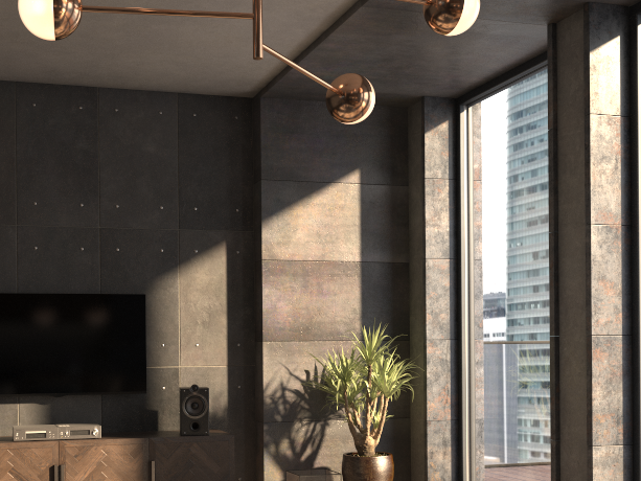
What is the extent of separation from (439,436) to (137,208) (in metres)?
2.80

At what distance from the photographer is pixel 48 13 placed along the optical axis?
2.76m

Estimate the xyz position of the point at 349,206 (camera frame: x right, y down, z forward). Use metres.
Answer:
(0.22, -0.25, 7.15)

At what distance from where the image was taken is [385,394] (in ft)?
21.2

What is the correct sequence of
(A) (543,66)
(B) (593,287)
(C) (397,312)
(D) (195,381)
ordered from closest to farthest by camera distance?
(B) (593,287) < (A) (543,66) < (D) (195,381) < (C) (397,312)

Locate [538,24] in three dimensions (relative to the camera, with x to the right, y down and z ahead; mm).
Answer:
(1244, -1229, 5654)

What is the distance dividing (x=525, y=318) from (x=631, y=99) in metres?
1.59

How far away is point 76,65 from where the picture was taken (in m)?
6.25

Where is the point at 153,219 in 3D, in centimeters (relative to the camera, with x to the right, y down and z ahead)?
(-123, -16, 679)

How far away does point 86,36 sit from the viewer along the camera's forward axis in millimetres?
5700

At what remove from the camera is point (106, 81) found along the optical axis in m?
6.63

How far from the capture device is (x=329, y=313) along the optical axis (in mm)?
6994

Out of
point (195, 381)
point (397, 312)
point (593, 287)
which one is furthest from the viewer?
point (397, 312)

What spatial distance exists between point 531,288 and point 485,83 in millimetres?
1560

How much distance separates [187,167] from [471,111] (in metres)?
2.12

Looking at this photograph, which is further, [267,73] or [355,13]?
[267,73]

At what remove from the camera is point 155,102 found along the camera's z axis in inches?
272

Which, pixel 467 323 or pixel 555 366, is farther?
pixel 467 323

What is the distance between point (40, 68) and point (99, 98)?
57cm

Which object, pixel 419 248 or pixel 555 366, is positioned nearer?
pixel 555 366

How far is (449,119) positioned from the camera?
23.4ft

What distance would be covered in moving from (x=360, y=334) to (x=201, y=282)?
50.1 inches

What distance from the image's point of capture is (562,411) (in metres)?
5.36
